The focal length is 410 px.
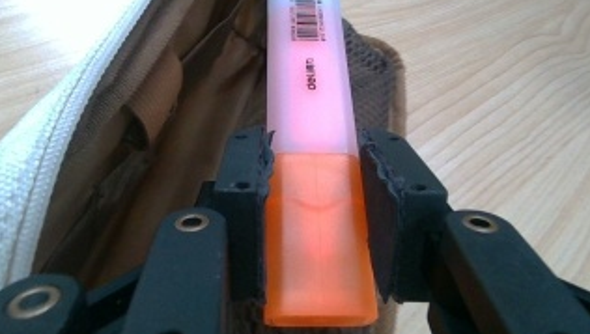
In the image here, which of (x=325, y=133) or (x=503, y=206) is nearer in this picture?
(x=325, y=133)

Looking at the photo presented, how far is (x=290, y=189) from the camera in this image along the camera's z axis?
0.095 metres

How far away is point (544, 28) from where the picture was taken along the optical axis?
355 millimetres

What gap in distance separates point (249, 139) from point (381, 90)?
0.120 metres

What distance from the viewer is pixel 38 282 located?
0.200ft

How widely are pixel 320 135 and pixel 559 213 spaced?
0.198 metres

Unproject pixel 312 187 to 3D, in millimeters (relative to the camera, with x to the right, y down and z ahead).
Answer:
(4, 5, 95)

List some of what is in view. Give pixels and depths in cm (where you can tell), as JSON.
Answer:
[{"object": "highlighter", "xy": [312, 84], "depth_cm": 10.7}, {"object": "open pencil case", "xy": [124, 131]}]

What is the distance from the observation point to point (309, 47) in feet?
0.377

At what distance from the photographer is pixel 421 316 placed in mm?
184

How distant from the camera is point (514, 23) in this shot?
0.351m

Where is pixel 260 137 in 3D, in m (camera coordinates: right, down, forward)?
(-0.009, -0.007, 0.099)

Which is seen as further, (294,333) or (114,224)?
(114,224)

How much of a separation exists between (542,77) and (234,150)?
0.304 meters

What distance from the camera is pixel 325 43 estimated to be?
0.117 meters

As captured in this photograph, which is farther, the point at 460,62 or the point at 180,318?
the point at 460,62

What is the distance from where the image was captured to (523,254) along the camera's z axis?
0.217ft
